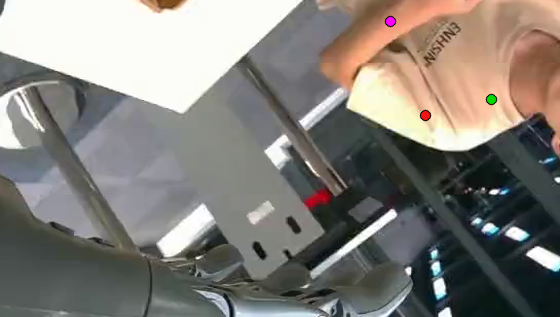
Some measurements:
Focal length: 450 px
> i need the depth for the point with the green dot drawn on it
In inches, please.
30.1 inches
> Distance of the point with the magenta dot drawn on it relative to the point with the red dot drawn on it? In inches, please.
7.0 inches
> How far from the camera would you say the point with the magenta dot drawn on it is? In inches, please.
29.1 inches
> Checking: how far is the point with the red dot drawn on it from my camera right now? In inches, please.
31.1 inches
